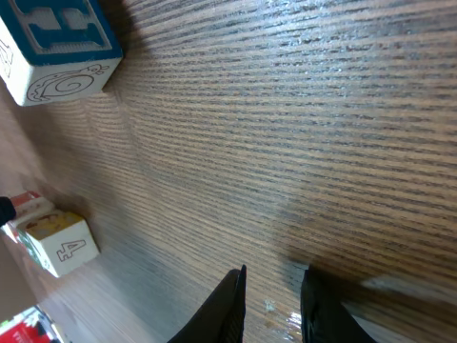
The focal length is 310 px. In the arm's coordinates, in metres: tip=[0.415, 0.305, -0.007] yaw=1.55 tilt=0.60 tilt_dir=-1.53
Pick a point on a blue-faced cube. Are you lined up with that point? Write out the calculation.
Blue-faced cube: pixel (49, 43)
Going straight down, the gripper lands at: (288, 269)
Gap right in the image ≈ -0.073 m
Gap up in the image ≈ 0.066 m
Image right, in the arm's axes = (cos(yaw), sin(yaw)) = (cos(1.55), sin(1.55)) = (0.021, 1.000)
Image up, in the arm's axes = (-sin(yaw), cos(yaw)) = (-1.000, 0.021)
Move = gap right * image right + gap up * image up = -0.073 * (0.021, 1.000) + 0.066 * (-1.000, 0.021) = (-0.068, -0.072) m
Goal = tip + move = (0.415, 0.305) + (-0.068, -0.072) = (0.347, 0.233) m
Distance to move = sqrt((-0.068)^2 + (-0.072)^2) = 0.099 m
Lined up (within 0.02 m)? 0.099 >= 0.02, so no
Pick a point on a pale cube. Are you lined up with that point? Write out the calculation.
Pale cube: pixel (61, 244)
Going straight down, the gripper lands at: (288, 269)
Gap right in the image ≈ -0.168 m
Gap up in the image ≈ -0.062 m (measured parallel to the ground, though from here the point appears above the landing spot)
Image right, in the arm's axes = (cos(yaw), sin(yaw)) = (cos(1.55), sin(1.55)) = (0.021, 1.000)
Image up, in the arm's axes = (-sin(yaw), cos(yaw)) = (-1.000, 0.021)
Move = gap right * image right + gap up * image up = -0.168 * (0.021, 1.000) + (-0.062) * (-1.000, 0.021) = (0.058, -0.169) m
Goal = tip + move = (0.415, 0.305) + (0.058, -0.169) = (0.473, 0.136) m
Distance to move = sqrt(0.058^2 + (-0.169)^2) = 0.179 m
Lined up (within 0.02 m)? 0.179 >= 0.02, so no
